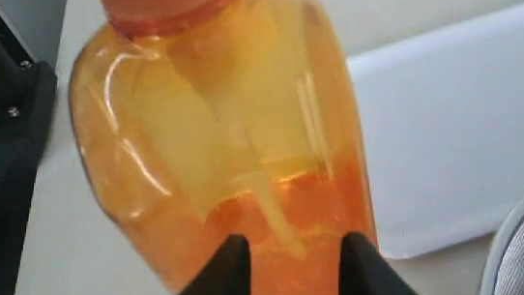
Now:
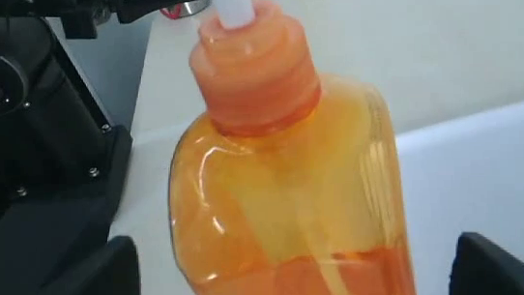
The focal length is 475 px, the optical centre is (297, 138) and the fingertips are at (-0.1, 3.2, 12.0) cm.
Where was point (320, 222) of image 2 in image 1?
[250, 139]
